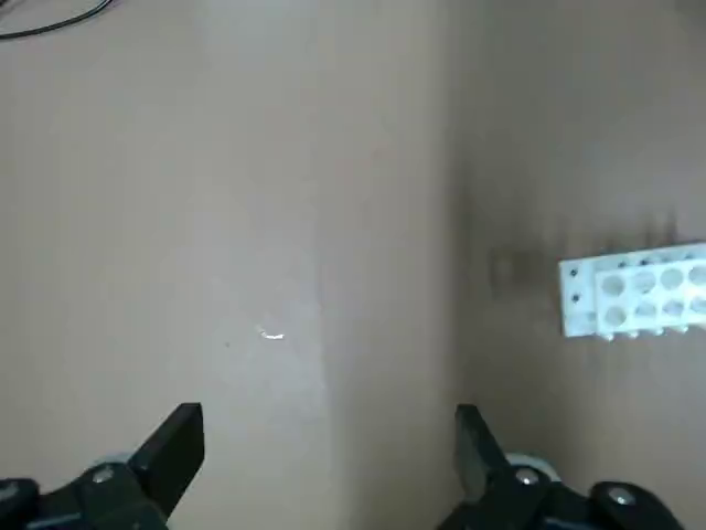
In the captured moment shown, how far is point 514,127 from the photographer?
53.1 centimetres

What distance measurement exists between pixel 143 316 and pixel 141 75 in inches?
12.59

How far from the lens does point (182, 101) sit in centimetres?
55.0

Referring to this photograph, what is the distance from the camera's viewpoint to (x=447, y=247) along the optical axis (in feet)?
1.82

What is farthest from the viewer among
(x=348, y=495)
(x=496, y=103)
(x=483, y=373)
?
(x=348, y=495)

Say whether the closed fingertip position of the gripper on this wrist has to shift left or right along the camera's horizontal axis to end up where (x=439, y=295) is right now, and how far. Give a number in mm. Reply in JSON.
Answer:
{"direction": "right", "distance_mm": 120}

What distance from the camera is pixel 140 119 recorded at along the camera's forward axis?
21.93 inches

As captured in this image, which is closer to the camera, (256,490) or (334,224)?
(334,224)

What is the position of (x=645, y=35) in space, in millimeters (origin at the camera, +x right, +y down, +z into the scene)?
(348, -282, 508)

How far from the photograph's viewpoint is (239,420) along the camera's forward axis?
1.991 feet

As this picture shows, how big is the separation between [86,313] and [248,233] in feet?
0.86

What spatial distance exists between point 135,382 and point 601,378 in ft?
2.12

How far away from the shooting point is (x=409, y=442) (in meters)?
0.60

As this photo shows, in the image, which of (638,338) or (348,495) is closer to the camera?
(638,338)

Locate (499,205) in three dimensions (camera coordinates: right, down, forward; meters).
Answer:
(0.184, -0.083, 0.545)

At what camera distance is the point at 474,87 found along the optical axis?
1.733 ft

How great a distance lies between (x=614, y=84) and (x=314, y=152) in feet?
1.24

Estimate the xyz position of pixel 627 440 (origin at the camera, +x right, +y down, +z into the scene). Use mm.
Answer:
(370, 229, 576)

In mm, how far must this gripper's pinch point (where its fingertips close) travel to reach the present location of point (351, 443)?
485

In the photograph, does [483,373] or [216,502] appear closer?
[483,373]

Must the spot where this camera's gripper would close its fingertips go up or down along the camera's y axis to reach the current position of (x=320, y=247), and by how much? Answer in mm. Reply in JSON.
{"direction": "up", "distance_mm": 81}

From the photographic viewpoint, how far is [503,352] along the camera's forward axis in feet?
1.87

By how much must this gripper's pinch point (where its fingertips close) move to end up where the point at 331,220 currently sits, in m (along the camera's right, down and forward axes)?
(-0.022, -0.117, 0.405)

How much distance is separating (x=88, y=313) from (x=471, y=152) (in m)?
0.56

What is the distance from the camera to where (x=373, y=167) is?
1.799 feet

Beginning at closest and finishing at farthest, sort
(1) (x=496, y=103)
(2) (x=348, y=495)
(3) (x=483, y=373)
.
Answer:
(1) (x=496, y=103) < (3) (x=483, y=373) < (2) (x=348, y=495)

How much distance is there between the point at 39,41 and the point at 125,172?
7.71 inches
